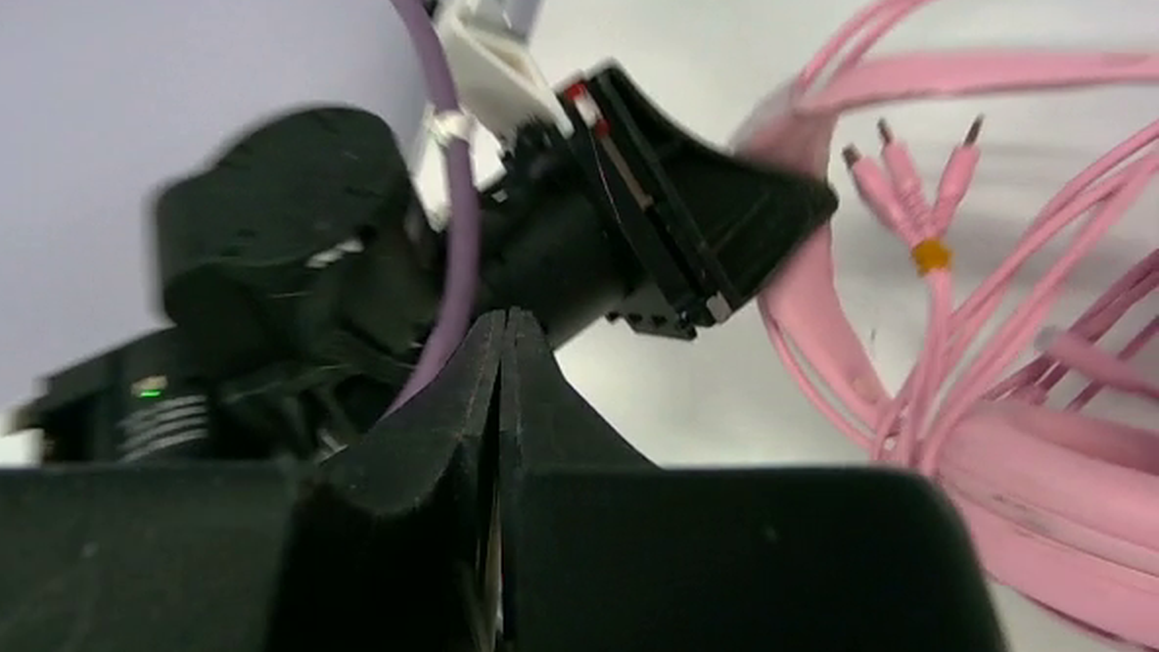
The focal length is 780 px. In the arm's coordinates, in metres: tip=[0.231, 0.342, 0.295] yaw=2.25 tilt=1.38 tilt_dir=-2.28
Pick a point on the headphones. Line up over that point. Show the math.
Headphones: pixel (1052, 488)
Spot straight below the gripper: (869, 436)
Offset right in the picture ≈ 0.055 m
Offset up in the picture ≈ -0.024 m
Picture right, in the arm's axes = (cos(yaw), sin(yaw)) = (cos(2.25), sin(2.25)) = (-0.628, 0.778)
Picture up, in the arm's axes = (-sin(yaw), cos(yaw)) = (-0.778, -0.628)
Move = offset right × picture right + offset up × picture up = 0.055 × (-0.628, 0.778) + (-0.024) × (-0.778, -0.628) = (-0.016, 0.058) m
Target = tip + move = (0.231, 0.342) + (-0.016, 0.058) = (0.215, 0.400) m
Length of the move = √((-0.016)² + 0.058²) = 0.060 m
Already lined up (within 0.02 m)? 0.060 ≥ 0.02, so no
